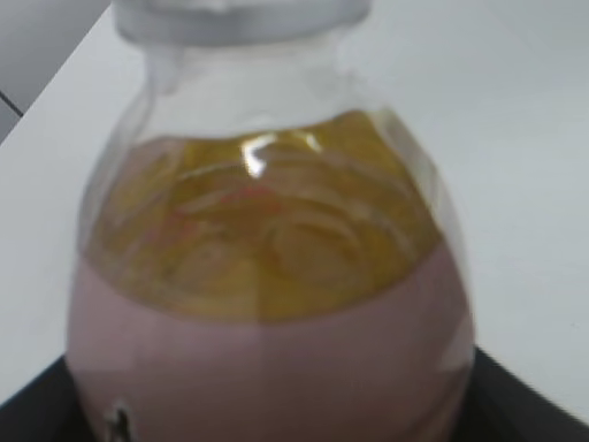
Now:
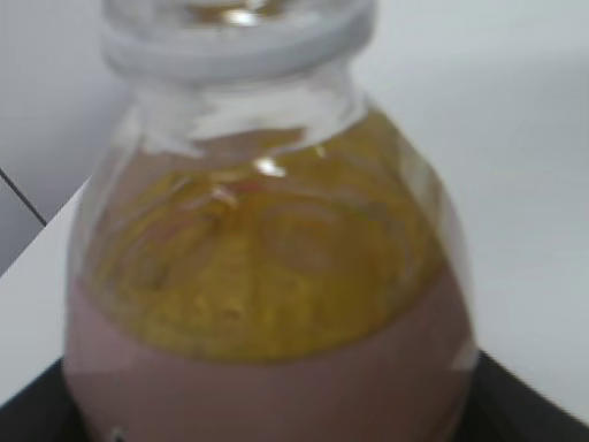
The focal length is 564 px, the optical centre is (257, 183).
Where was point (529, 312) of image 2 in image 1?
[523, 170]
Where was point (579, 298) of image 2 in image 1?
[575, 152]
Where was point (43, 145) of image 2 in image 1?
[11, 34]
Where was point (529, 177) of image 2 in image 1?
[528, 33]
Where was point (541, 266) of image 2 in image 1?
[537, 123]
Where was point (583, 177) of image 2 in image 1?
[586, 29]
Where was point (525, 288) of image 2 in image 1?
[519, 146]
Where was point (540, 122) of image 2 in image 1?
out of view
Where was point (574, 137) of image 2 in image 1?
out of view
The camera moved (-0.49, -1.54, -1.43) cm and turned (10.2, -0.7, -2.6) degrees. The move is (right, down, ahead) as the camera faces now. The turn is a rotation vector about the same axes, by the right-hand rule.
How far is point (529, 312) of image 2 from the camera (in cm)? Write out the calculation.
In image 1: (523, 170)
Lens distortion: small
Without the rotation = (523, 170) rotated by (-10.2, 0.7, 2.6) degrees = (533, 284)
Parallax in y = 284 - 312 = -28 px
Pixels from centre = 284 - 183 = 101 px
Depth = (focal length × move down - pixels from centre × move ahead) / parallax = (564 × (-1.54) - 101 × (-1.43)) / (-28) = (-868.56 - (-144.43)) / (-28) = -724.13 / (-28) = 25.9 cm
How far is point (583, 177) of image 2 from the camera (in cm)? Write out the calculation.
In image 1: (586, 29)
Lens distortion: small
Without the rotation = (586, 29) rotated by (-10.2, 0.7, 2.6) degrees = (590, 147)
Parallax in y = 147 - 177 = -30 px
Pixels from centre = 147 - 183 = -36 px
Depth = (focal length × move down - pixels from centre × move ahead) / parallax = (564 × (-1.54) - (-36) × (-1.43)) / (-30) = (-868.56 - 51.48) / (-30) = -920.04 / (-30) = 30.7 cm
